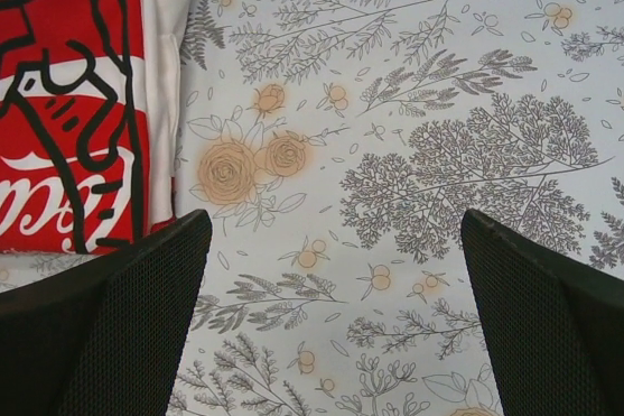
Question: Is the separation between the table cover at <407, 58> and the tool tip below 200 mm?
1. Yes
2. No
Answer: 1

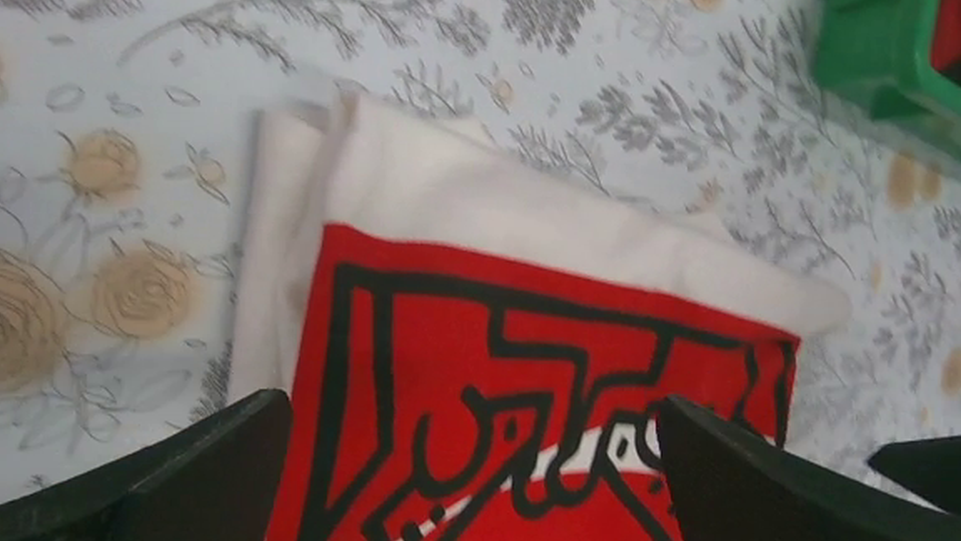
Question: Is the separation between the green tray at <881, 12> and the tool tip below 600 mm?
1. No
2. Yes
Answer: 2

